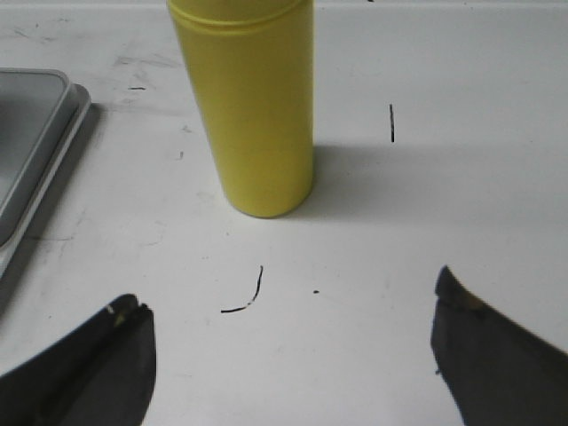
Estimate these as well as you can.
Question: what depth is the spot at 427,114 at
Roughly is fine. Spell it out.
Answer: thirteen inches

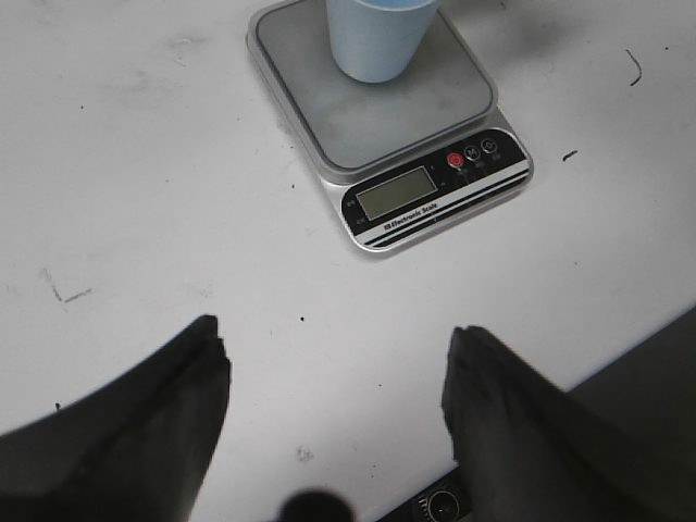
Question: what depth is the spot at 365,353 at
Roughly is fine. Spell it out.
Answer: fourteen inches

